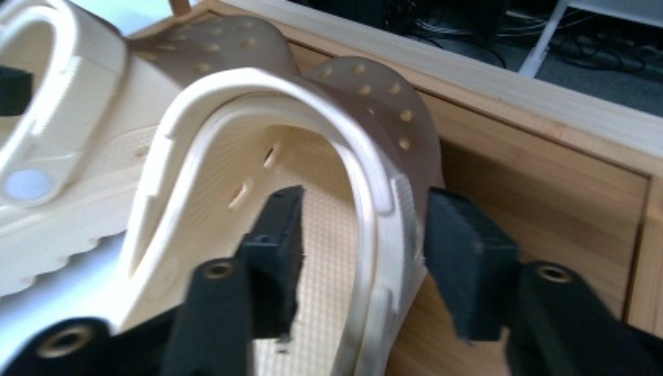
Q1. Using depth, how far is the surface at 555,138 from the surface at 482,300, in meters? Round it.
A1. 0.22 meters.

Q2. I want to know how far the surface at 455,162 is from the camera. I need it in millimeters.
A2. 232 millimeters.

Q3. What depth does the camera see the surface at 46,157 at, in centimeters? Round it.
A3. 15 centimeters.

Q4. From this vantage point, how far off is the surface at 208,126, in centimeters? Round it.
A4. 13 centimeters.

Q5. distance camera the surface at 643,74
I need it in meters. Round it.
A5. 1.65 meters.

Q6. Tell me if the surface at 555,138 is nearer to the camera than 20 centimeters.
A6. Nope.

